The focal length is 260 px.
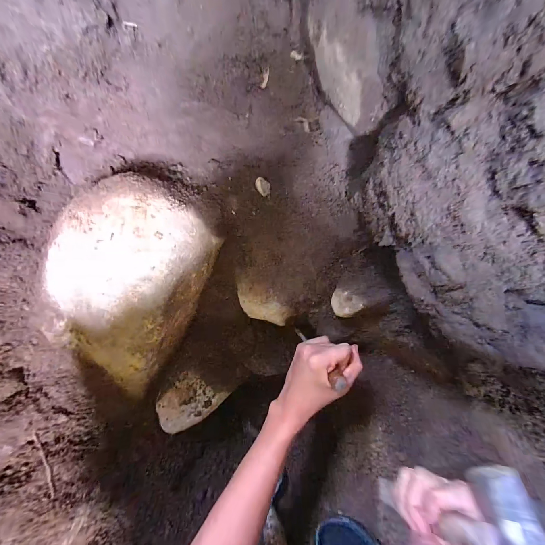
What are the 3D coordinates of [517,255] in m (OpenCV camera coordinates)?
(0.194, -0.014, 0.204)

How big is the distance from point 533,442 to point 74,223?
24.91 inches

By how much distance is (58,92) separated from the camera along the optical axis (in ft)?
1.053

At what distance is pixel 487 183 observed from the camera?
19.1 centimetres

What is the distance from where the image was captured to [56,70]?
302 millimetres

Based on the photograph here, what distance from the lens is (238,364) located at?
493 millimetres

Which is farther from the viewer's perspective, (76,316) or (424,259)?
(76,316)

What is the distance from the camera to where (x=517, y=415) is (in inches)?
12.41

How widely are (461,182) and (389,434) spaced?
41.9cm

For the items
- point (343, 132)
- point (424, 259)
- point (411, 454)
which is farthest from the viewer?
point (411, 454)

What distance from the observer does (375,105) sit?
25.3 centimetres

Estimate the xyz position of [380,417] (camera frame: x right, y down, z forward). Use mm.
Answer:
(187, 250, 447)

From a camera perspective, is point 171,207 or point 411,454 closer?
point 171,207

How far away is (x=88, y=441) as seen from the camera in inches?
17.13

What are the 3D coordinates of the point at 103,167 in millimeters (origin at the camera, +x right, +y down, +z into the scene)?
(-268, -166, 410)

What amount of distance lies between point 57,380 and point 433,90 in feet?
2.076

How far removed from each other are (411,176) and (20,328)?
61.0cm

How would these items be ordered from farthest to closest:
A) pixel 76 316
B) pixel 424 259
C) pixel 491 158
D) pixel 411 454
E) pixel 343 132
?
pixel 411 454 → pixel 76 316 → pixel 343 132 → pixel 424 259 → pixel 491 158

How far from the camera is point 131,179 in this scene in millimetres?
345

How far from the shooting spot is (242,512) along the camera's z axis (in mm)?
289

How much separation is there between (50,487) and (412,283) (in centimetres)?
58.4

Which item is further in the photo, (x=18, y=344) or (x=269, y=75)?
(x=18, y=344)

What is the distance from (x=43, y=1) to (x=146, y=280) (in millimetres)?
304
